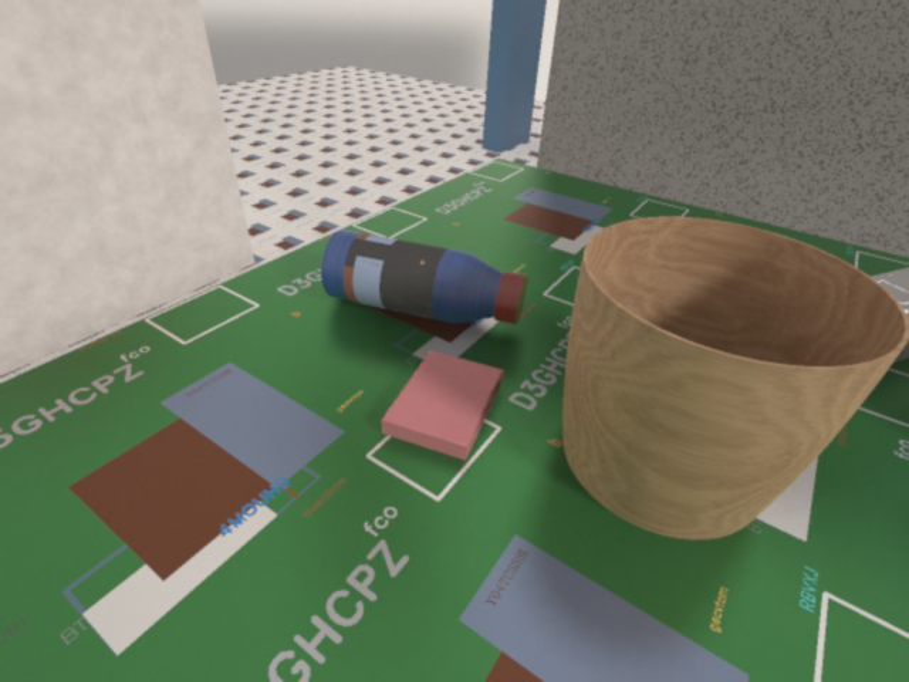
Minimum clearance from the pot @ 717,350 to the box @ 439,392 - 3.5 centimeters
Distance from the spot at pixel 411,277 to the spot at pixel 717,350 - 16.5 centimeters
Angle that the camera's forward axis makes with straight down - 54°
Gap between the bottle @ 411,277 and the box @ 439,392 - 3.0 centimeters
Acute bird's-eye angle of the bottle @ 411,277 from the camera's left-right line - 18°
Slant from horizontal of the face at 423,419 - 0°
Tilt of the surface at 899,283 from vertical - 90°
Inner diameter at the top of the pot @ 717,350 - 10.3 centimeters
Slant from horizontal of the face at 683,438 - 87°
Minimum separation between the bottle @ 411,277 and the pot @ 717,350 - 5.4 centimeters
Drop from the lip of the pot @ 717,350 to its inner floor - 8.8 centimeters
